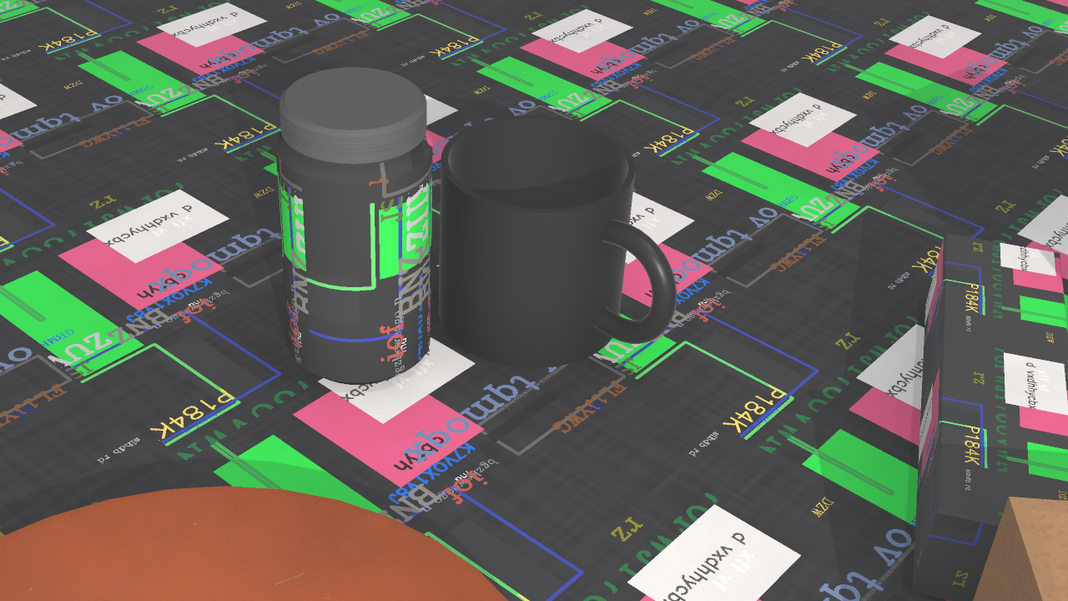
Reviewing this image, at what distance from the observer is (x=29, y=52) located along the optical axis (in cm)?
81.2

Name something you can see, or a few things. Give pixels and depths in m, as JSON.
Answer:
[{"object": "jar", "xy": [355, 223], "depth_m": 0.525}, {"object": "mug", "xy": [541, 257], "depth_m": 0.560}]

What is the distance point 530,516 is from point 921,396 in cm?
18.6

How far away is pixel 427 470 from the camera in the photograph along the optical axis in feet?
1.764

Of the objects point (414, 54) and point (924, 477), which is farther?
point (414, 54)

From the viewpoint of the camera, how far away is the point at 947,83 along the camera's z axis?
842 millimetres

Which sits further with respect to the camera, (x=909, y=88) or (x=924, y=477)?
(x=909, y=88)

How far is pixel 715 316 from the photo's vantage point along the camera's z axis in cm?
63.1

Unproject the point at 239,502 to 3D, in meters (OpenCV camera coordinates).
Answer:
(-0.105, 0.072, 0.492)

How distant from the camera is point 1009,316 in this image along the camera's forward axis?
1.876ft

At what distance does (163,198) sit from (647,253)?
0.269 m

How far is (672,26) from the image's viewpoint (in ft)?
2.920

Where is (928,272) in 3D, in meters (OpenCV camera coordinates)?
(0.191, -0.014, 0.671)

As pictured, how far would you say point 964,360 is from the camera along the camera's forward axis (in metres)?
0.546

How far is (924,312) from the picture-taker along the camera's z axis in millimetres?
643

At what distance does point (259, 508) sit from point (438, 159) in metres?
0.290

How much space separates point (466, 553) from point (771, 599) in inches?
4.35
